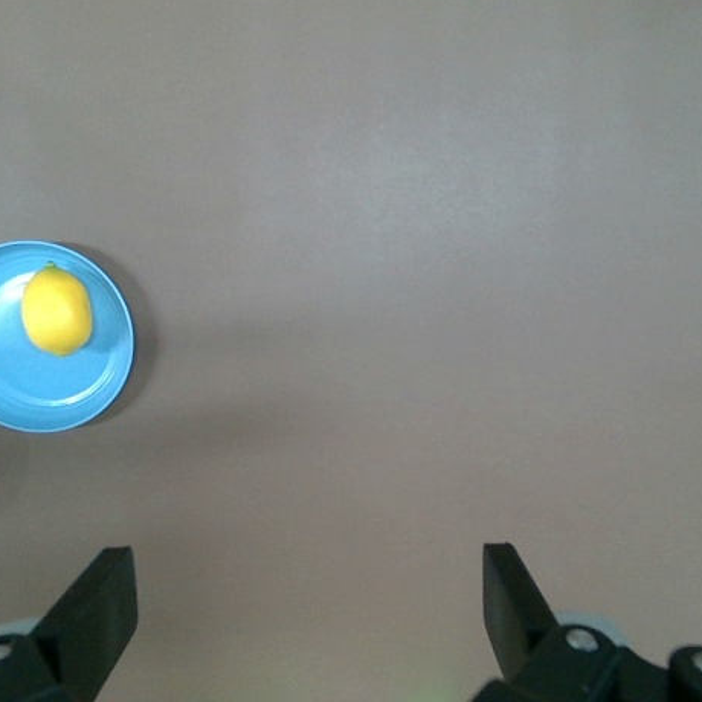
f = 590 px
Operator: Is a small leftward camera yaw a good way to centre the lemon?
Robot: yes
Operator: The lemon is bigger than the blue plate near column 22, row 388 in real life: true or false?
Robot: false
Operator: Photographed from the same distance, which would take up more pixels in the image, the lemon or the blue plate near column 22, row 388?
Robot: the blue plate
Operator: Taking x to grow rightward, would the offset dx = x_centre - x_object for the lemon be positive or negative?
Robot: positive
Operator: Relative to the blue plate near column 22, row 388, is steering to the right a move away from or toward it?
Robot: away from
